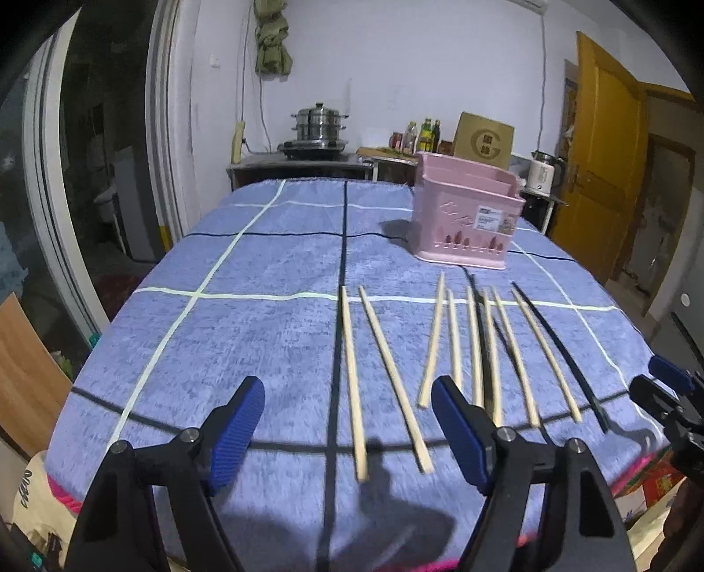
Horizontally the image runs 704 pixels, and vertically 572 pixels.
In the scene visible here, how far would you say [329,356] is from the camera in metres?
0.213

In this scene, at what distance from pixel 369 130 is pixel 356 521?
178.6 cm

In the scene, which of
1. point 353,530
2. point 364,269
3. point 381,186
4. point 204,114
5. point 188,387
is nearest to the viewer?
point 353,530

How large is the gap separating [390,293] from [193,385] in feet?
0.689

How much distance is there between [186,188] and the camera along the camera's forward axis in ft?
3.119

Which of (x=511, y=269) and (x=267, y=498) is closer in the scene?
(x=267, y=498)

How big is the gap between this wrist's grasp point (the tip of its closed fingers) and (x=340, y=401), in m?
0.059

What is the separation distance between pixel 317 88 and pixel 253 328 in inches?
67.99

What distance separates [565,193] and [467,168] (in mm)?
1374

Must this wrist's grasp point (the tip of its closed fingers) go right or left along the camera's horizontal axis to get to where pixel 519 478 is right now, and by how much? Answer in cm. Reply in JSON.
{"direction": "right", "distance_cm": 4.4}

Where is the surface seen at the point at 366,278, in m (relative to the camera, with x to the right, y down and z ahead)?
(0.019, -0.033, 0.304)

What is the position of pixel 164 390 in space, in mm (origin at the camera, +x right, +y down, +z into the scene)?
(-145, 65, 169)

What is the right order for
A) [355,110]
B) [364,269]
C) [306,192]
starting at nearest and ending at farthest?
[364,269], [306,192], [355,110]

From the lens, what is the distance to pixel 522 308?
10.96 inches

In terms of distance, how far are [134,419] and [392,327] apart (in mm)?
235

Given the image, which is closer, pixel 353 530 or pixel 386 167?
pixel 353 530

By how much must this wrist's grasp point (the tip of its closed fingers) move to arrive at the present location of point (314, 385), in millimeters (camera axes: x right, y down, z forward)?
(-25, 22, 60)

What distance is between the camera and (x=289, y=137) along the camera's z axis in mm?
1472

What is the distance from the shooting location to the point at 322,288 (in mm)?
283

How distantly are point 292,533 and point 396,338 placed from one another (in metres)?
0.175

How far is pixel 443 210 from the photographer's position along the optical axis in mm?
313

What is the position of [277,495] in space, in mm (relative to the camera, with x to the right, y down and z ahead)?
(-41, 108, 124)

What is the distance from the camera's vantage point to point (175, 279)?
11.35 inches

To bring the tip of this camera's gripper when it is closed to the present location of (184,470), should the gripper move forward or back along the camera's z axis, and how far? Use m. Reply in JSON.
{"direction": "back", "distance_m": 0.078}

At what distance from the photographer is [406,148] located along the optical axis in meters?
1.323

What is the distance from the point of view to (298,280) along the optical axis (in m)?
0.295

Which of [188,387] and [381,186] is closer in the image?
[188,387]
